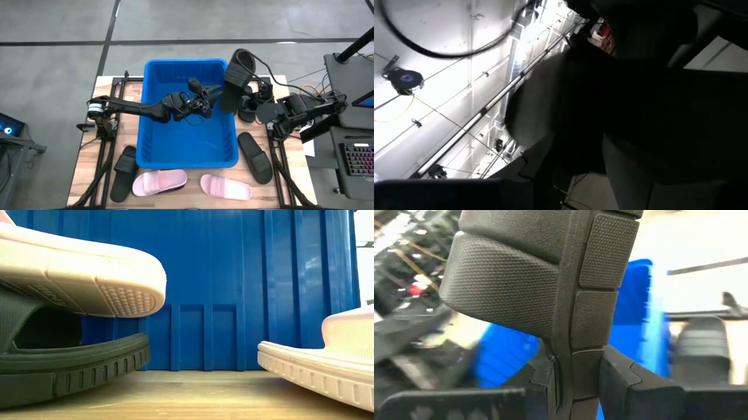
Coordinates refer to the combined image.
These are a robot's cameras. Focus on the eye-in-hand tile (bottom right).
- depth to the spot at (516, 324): 7 cm.
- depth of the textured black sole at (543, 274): 7 cm.
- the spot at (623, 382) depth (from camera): 7 cm.
